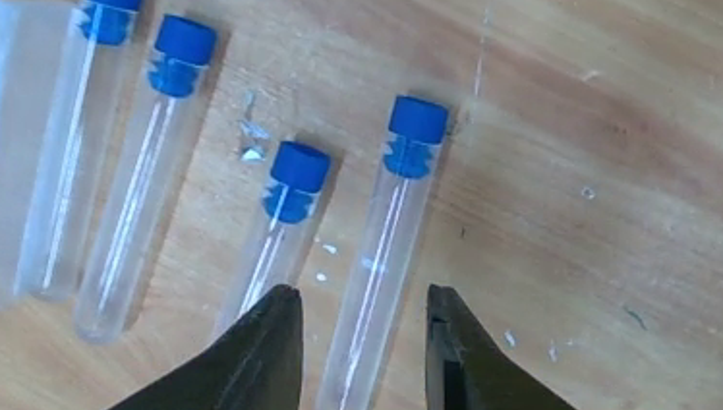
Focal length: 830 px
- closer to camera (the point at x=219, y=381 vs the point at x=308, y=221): The point at x=219, y=381
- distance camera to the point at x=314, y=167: 19 cm
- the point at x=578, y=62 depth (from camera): 19 cm
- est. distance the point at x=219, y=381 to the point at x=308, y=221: 11 cm
